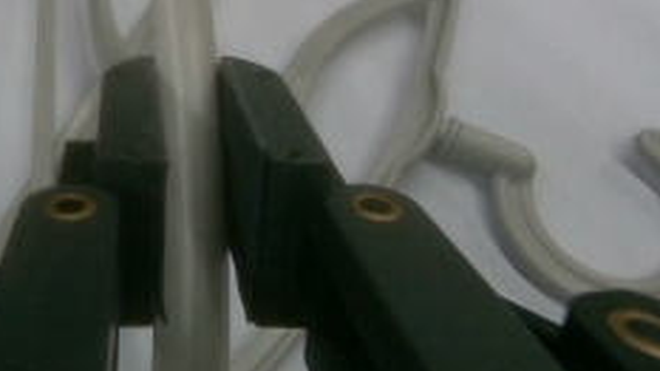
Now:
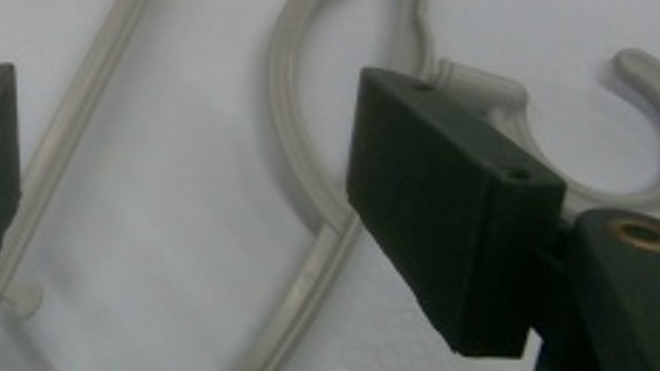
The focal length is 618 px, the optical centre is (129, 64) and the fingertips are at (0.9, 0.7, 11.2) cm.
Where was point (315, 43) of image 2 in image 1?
[331, 82]
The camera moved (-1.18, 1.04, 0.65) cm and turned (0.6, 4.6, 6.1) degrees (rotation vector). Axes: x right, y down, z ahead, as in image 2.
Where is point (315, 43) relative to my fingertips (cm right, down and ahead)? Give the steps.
Match in image 1: (331, 82)
Lens distortion: small
Corrected for the turn = (331, 82) rotated by (-0.6, -4.6, -6.1) degrees = (279, 70)
Shift in x = 279 - 315 = -36 px
Pixels from centre = 279 - 129 = 150 px
Depth = (focal length * move right - pixels from centre * move ahead) / shift = (618 * (-1.18) - 150 * 0.65) / (-36) = (-729.24 - 97.5) / (-36) = -826.74 / (-36) = 23.0 cm
Right of the camera = (x - centre x) * depth / focal length = (315 - 129) * 23.0 / 618 = 6.9 cm
Down from the camera = (y - centre y) * depth / focal length = (43 - 64) * 23.0 / 618 = -0.8 cm
From the fingertips = (right, down, depth) - fingertips = (6.9, -0.8, 23.0) - (0.9, 0.7, 11.2) = (6.0, -1.5, 11.8) cm
If I closed now, would that point be between the fingertips? no
